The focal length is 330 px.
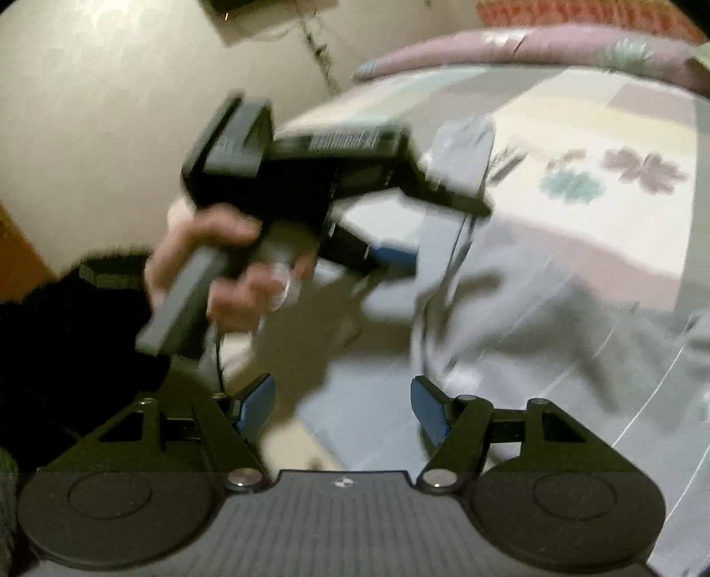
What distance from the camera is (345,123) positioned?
0.727m

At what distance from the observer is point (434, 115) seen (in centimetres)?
53.2

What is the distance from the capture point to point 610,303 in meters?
0.171

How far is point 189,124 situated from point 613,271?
1.787 metres

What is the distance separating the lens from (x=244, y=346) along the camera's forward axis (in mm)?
308

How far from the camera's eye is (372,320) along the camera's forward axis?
0.256 m

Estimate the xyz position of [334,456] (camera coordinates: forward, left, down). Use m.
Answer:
(0.195, 0.006, 0.095)

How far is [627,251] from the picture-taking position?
18.8 centimetres

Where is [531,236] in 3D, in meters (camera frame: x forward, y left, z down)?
(0.245, -0.160, -0.059)

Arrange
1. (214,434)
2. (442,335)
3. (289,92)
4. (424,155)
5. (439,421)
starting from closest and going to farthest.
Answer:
1. (214,434)
2. (439,421)
3. (442,335)
4. (424,155)
5. (289,92)

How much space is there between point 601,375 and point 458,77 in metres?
0.883

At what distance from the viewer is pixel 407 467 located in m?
0.168

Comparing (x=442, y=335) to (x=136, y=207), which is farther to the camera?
(x=136, y=207)

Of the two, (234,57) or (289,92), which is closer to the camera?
(234,57)

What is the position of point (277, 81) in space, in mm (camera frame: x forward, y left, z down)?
(1495, 367, -1233)

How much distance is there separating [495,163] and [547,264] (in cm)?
19.0

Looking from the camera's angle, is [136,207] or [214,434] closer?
[214,434]

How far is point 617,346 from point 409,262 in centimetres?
17.8

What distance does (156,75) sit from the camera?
1163 millimetres

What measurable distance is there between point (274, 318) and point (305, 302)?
0.116 ft

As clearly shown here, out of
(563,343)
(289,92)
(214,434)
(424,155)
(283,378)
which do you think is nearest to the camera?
(214,434)

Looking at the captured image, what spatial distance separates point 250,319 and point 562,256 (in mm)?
234

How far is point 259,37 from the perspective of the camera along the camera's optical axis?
1.319 m
